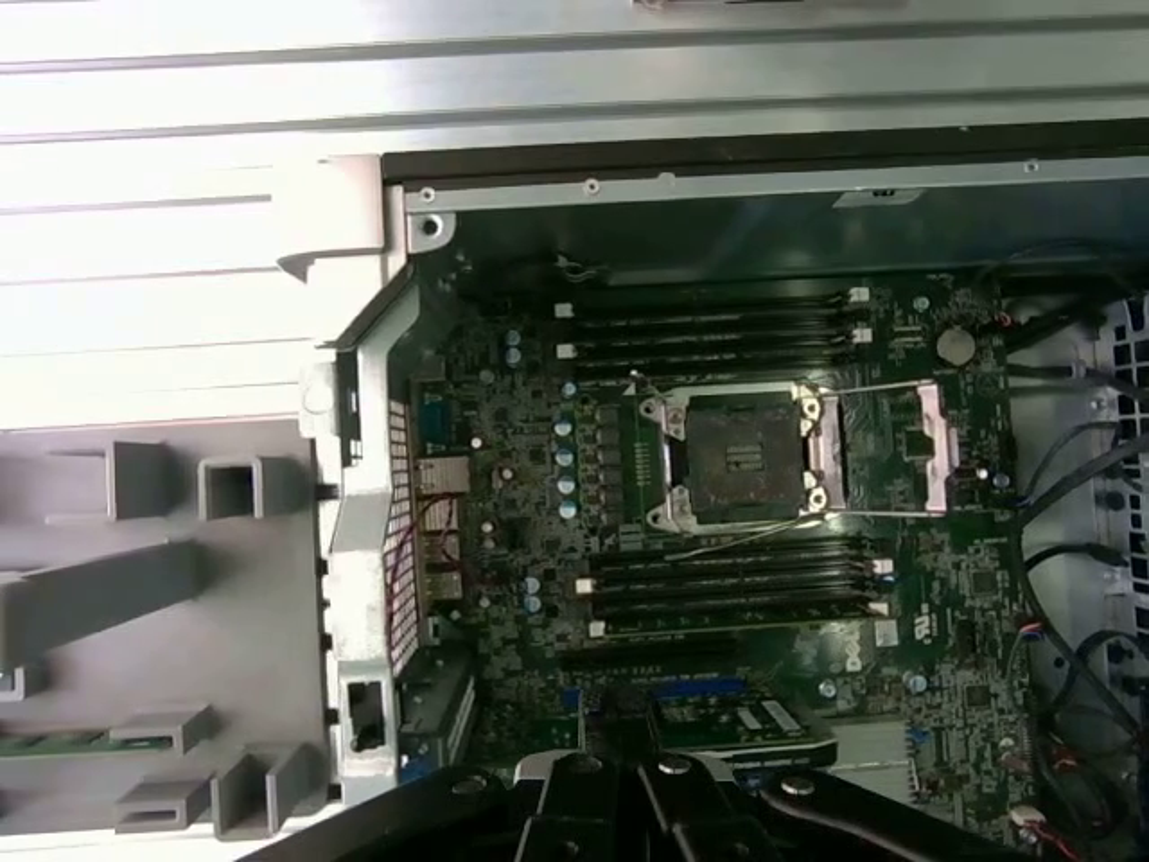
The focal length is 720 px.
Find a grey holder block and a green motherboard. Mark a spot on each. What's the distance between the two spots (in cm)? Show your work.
Grey holder block: at (137, 467), depth ~ 34.9 cm
Green motherboard: at (724, 498), depth ~ 36.1 cm
Gap in the image plane ~ 29.2 cm
Depth gap = 36.1 - 34.9 = 1.2 cm
Total distance = sqrt(gap in the image plane**2 + depth gap**2) = sqrt(29.2**2 + 1.2**2) = 29.2 cm
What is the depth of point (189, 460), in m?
0.37
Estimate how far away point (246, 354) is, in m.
0.38
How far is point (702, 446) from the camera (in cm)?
36.1
